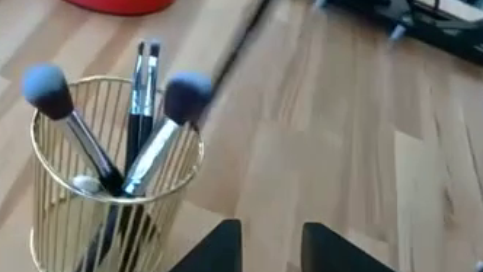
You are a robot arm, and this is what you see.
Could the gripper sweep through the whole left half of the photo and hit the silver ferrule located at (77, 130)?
yes
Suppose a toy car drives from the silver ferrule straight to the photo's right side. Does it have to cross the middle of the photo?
yes
